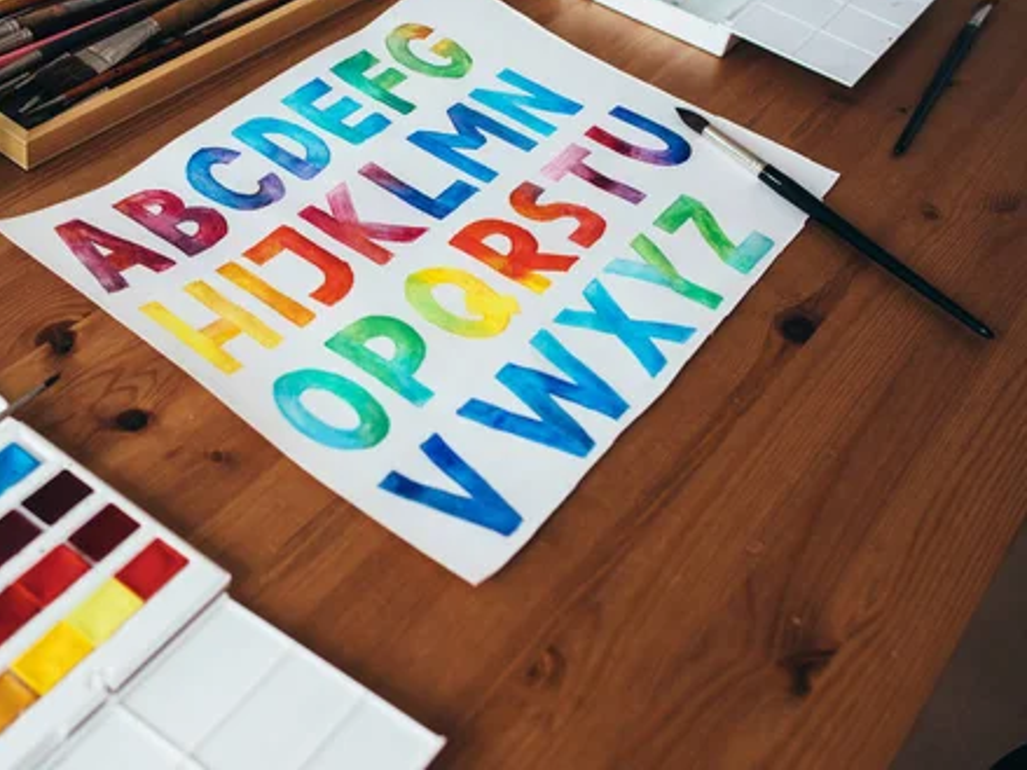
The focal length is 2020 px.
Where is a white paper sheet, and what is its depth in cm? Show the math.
Position in the image: (424, 272)
Edge pixels: (10, 237), (796, 230)
Size in the image = √((796 - 10)² + (237 - 230)²) = 786 px
Real size ≈ 30.0 cm
Depth = focal length · real size / size in the image = 2020 · 30.0 / 786 = 77.1 cm
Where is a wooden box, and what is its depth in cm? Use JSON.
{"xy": [221, 47], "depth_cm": 84.6}
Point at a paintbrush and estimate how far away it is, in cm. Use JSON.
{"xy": [188, 40], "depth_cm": 84.7}
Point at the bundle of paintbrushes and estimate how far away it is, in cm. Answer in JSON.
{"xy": [134, 17], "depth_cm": 85.0}
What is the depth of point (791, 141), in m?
0.861
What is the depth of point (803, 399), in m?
0.743
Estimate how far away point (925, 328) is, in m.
0.778
